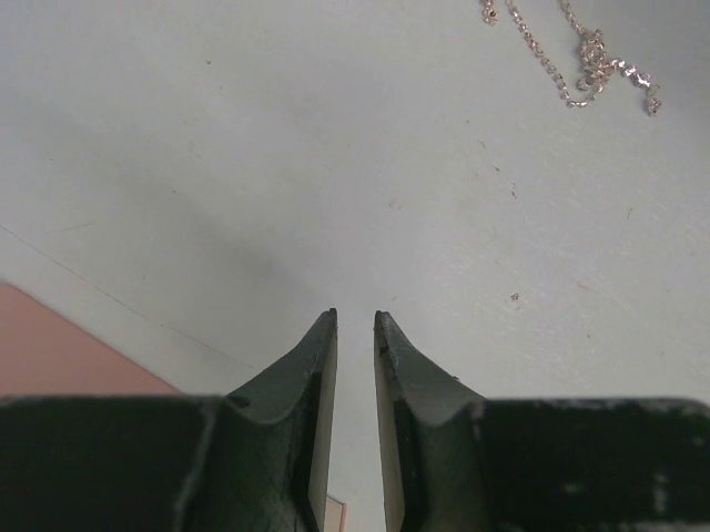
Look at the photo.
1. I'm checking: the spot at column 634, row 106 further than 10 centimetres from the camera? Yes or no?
Yes.
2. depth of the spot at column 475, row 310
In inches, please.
9.5 inches.
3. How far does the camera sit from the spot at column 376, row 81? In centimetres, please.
22.9 centimetres.
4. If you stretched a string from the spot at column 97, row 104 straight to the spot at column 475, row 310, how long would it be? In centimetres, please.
24.7 centimetres.
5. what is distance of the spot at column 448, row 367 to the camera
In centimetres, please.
24.9 centimetres.
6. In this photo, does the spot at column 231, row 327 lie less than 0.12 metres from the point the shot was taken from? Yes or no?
No.
